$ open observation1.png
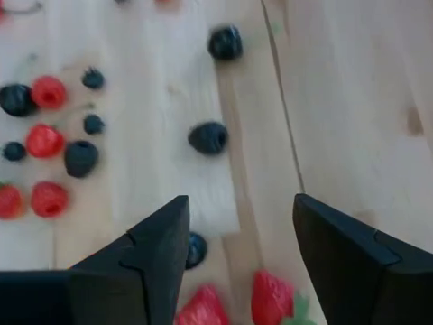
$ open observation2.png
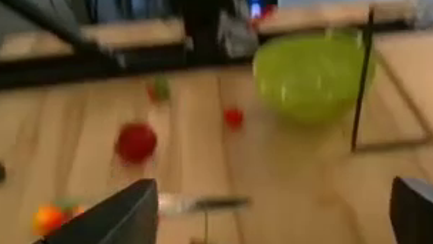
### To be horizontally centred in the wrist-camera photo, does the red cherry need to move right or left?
Right

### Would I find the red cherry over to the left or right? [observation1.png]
Left

